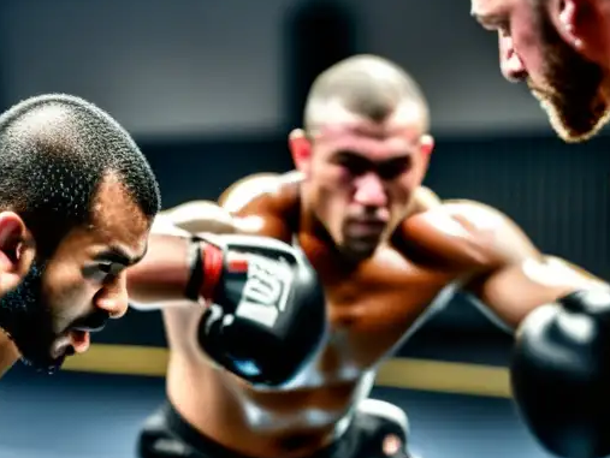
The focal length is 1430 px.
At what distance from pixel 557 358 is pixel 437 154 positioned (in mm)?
8607

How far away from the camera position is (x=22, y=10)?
1266 cm

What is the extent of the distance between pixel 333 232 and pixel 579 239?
703 centimetres

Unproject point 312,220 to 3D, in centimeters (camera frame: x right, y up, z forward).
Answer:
(2, 2, 340)

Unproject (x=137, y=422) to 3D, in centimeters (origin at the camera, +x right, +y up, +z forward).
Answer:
(-102, -118, 863)

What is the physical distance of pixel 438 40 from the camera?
427 inches

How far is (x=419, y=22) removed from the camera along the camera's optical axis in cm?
1088

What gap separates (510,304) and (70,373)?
8.20 m

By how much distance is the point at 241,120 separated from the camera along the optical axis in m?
11.7

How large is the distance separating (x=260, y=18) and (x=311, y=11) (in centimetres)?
79

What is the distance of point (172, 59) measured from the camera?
12078 millimetres

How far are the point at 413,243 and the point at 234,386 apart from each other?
1.79ft

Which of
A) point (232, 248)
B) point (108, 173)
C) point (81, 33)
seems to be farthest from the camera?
point (81, 33)

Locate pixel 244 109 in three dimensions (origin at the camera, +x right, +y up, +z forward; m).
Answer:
(-0.49, 0.97, 11.71)

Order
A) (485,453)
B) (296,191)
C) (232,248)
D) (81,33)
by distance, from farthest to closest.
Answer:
(81,33), (485,453), (296,191), (232,248)

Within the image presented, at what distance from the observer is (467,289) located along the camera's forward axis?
3425mm

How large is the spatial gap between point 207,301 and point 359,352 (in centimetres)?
64

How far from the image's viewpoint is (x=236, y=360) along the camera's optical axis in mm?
2759

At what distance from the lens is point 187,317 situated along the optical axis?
3327mm

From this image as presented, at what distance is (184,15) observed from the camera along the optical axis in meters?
12.0

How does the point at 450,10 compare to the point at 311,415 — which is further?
the point at 450,10

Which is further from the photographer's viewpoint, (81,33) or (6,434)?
(81,33)
